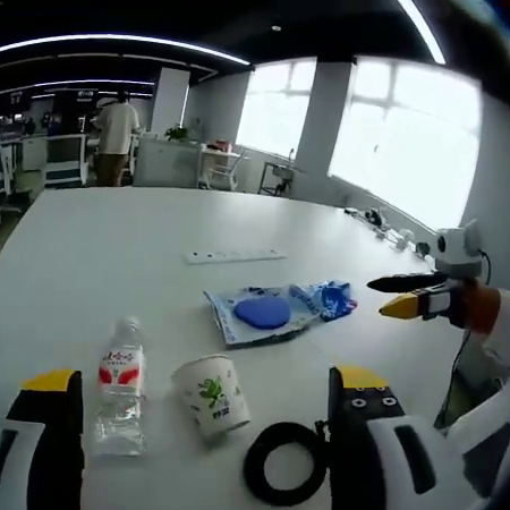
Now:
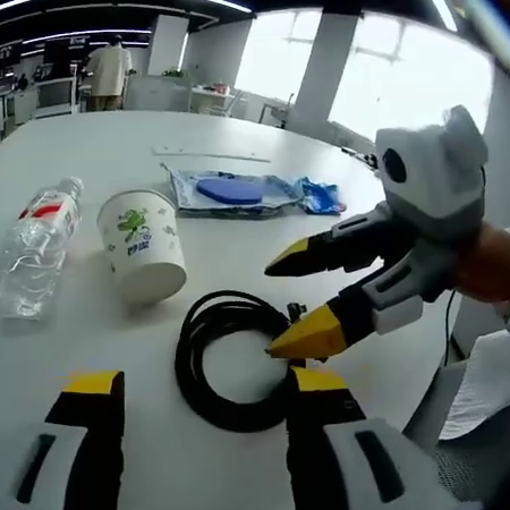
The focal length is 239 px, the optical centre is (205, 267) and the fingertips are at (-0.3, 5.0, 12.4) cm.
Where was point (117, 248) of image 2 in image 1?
[202, 410]
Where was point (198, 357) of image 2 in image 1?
[263, 468]
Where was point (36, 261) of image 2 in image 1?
[130, 415]
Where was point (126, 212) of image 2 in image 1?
[204, 381]
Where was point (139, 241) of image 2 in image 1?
[222, 408]
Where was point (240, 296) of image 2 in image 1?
[287, 424]
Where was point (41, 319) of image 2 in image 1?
[138, 453]
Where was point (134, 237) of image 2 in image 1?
[216, 404]
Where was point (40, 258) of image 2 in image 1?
[133, 414]
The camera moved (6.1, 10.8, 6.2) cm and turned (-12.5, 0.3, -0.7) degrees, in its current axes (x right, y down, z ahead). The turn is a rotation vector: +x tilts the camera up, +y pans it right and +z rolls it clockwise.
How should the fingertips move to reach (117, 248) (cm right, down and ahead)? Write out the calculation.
Same point in image 1: (202, 410)
Lens distortion: too large to triangulate
Estimated depth ≈ 17.0 cm
Right of the camera ≈ -6.6 cm
Down from the camera ≈ -1.4 cm
Offset = (right, down, depth) - fingertips = (-6.6, -1.4, 17.0) - (-0.3, 5.0, 12.4) = (-6.3, -6.4, 4.6) cm
Would closing now pinch that exact spot? no
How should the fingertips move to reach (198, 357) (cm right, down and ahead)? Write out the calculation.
Same point in image 1: (263, 468)
Lens distortion: too large to triangulate
Estimated depth ≈ 16.1 cm
Right of the camera ≈ -0.5 cm
Down from the camera ≈ 6.4 cm
Offset = (right, down, depth) - fingertips = (-0.5, 6.4, 16.1) - (-0.3, 5.0, 12.4) = (-0.2, 1.4, 3.7) cm
Would closing now pinch that exact spot? no
